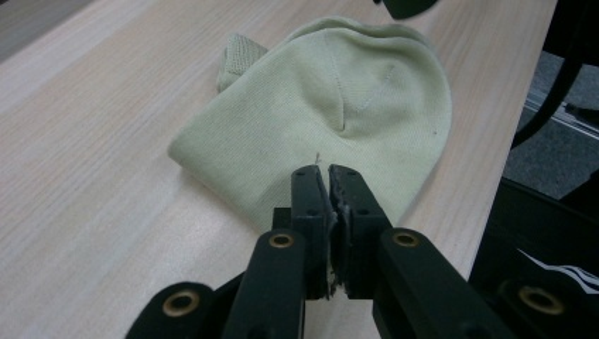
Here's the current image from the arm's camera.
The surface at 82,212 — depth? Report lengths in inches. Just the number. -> 4.4
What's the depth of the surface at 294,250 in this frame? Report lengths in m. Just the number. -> 0.064
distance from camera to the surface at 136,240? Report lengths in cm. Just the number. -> 10.9
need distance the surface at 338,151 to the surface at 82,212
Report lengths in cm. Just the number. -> 9.6
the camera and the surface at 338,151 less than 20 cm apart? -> Yes
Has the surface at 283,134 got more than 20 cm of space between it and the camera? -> No
